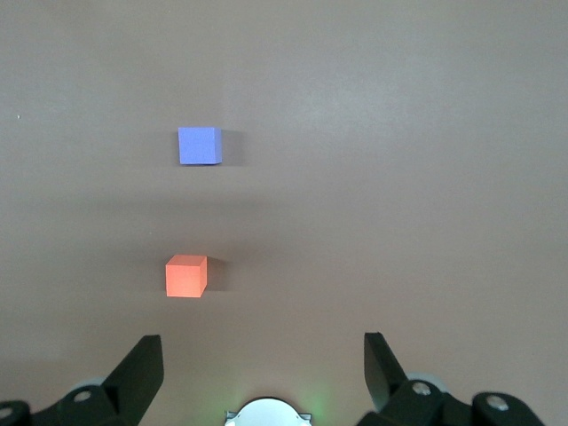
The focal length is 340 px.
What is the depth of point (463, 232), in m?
0.653
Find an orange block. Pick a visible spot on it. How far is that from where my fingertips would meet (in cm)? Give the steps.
Where the fingertips would meet: at (263, 339), depth: about 16.4 cm
Orange block: at (186, 271), depth: about 61.1 cm
Ahead = object depth - fingertip depth = 61.1 - 16.4 = 44.7 cm
Right of the fingertips: about -16.6 cm
Down from the fingertips: about 4.1 cm
Distance = sqrt(ahead^2 + right^2 + down^2) = sqrt(44.7^2 + (-16.6)^2 + 4.1^2) = 47.9 cm
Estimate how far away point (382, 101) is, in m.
0.606
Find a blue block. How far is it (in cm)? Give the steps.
Pixel: (200, 142)
Opposite edges: (179, 145), (221, 145)
Size in the image = 221 - 179 = 42 px
Physical size: about 6.8 cm
Depth = focal length * physical size / size in the image = 340 * 6.8 / 42 = 55.0 cm
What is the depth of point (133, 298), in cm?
69.0
